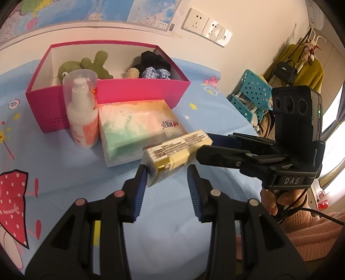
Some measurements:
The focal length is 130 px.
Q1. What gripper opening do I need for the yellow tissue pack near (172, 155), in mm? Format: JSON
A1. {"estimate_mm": 29}

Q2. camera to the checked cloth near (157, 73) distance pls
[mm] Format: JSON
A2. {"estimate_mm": 256}

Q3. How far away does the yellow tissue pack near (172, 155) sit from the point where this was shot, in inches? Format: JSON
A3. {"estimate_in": 4.6}

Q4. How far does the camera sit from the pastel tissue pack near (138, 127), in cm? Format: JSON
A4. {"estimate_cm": 17.5}

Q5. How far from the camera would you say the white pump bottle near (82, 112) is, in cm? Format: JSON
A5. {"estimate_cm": 13.0}

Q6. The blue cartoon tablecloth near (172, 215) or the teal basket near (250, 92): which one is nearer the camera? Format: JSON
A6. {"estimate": "blue cartoon tablecloth"}

